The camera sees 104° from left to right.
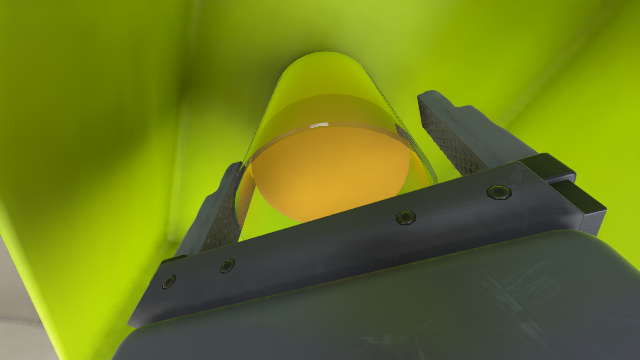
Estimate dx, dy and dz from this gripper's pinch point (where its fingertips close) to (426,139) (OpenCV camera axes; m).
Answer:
(0.095, -0.016, 0.080)

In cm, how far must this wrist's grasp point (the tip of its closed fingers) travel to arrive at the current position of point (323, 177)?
2.4

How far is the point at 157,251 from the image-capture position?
0.285 m

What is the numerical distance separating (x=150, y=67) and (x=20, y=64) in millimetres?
77

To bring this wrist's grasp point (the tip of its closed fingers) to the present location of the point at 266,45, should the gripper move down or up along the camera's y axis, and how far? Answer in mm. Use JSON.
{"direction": "up", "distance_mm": 77}

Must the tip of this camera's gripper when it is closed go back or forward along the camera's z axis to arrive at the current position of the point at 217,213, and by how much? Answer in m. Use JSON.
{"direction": "back", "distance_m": 0.032}

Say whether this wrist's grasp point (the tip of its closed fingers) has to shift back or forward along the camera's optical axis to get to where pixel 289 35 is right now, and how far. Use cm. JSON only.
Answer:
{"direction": "forward", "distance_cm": 2.8}

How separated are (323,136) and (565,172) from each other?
0.090 metres

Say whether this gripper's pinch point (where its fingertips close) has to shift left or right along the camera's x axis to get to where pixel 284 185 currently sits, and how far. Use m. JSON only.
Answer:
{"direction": "left", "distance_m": 0.025}

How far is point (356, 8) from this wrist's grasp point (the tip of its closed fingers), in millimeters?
100

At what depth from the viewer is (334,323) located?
0.154 ft

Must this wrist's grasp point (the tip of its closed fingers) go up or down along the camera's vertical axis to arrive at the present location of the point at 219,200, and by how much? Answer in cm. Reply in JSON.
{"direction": "down", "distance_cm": 3.3}

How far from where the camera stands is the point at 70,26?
87 millimetres

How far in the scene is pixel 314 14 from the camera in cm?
17.5

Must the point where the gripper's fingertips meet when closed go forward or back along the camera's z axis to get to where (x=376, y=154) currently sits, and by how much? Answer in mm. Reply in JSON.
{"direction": "back", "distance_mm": 21}

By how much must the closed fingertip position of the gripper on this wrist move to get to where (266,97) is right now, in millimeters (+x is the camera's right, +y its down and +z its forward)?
(-49, -46, 54)

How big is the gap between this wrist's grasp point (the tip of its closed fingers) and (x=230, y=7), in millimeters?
118

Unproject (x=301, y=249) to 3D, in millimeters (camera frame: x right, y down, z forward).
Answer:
(-5, 18, 65)

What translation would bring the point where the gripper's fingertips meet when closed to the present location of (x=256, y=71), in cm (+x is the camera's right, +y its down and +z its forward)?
(-5.5, -6.3, 4.2)

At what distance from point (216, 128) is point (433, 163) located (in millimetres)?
210
